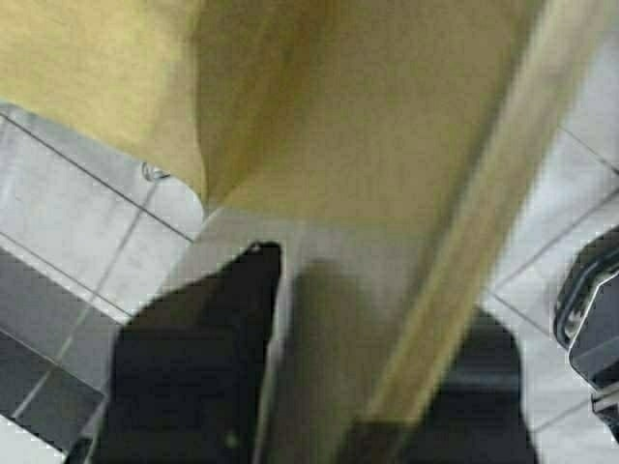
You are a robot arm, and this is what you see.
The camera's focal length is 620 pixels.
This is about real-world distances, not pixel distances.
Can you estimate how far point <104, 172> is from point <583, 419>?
98.0 centimeters
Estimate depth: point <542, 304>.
105.2 centimeters
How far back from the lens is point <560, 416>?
117.6 centimeters
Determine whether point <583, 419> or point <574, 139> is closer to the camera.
point <574, 139>
